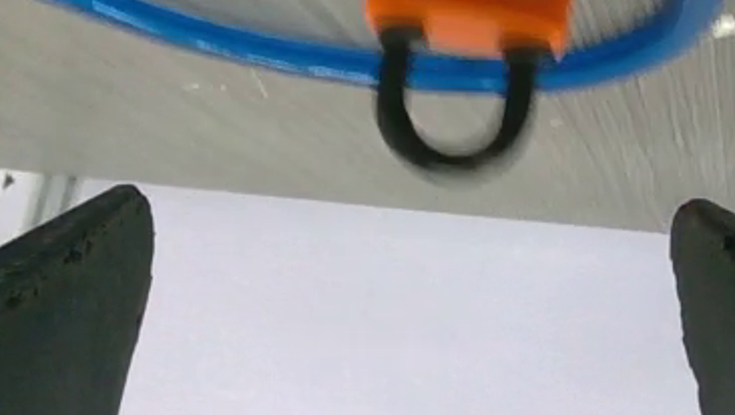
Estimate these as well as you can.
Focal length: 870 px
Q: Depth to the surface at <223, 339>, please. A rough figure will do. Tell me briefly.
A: Roughly 763 millimeters from the viewpoint.
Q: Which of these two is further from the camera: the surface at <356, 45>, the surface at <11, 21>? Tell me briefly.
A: Probably the surface at <11, 21>.
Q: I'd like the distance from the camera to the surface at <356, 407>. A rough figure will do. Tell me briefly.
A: I'd say 703 millimeters.
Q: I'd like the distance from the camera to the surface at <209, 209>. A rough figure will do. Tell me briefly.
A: The surface at <209, 209> sits about 801 millimeters away.
